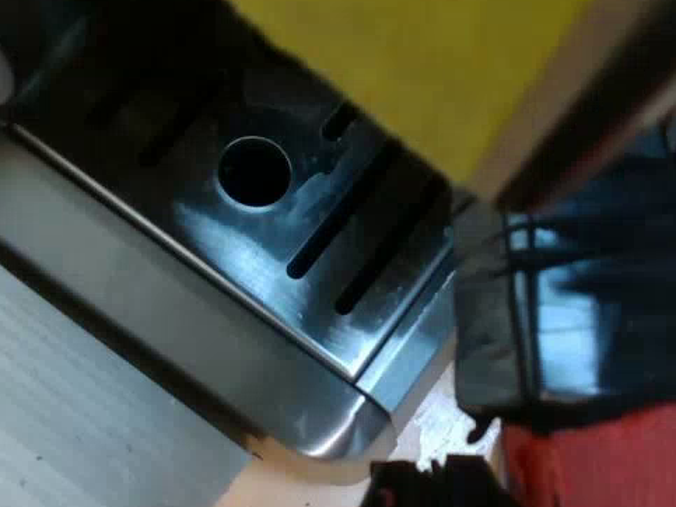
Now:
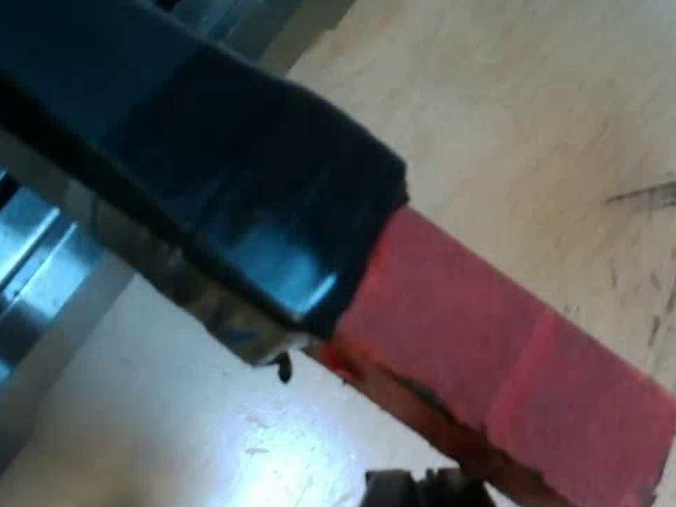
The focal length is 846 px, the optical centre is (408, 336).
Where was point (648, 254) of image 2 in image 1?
out of view
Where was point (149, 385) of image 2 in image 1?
hidden
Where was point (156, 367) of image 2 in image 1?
hidden
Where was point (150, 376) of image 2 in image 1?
hidden
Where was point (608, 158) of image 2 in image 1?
out of view
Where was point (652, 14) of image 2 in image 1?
out of view
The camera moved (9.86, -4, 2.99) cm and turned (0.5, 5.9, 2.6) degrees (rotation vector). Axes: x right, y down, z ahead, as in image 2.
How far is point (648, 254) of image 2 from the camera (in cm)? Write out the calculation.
Same point in image 1: out of view, so can't triangulate
Depth ≈ 34.7 cm
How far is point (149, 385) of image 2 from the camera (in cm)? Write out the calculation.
Same point in image 1: hidden, so can't triangulate
Depth ≈ 27.3 cm
